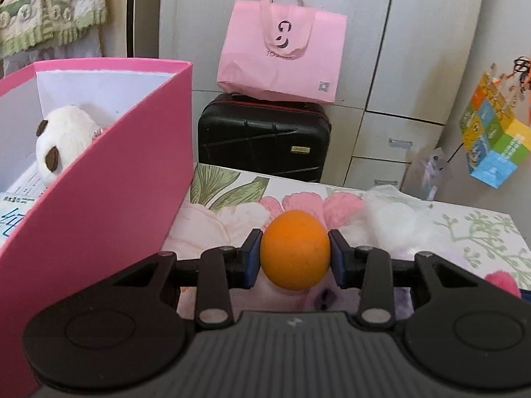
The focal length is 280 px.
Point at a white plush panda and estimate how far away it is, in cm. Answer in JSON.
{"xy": [67, 130], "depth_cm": 16.7}
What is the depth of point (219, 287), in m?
0.077
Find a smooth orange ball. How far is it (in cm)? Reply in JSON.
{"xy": [294, 242], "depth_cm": 12.8}
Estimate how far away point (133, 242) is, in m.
0.134
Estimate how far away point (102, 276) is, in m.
0.100
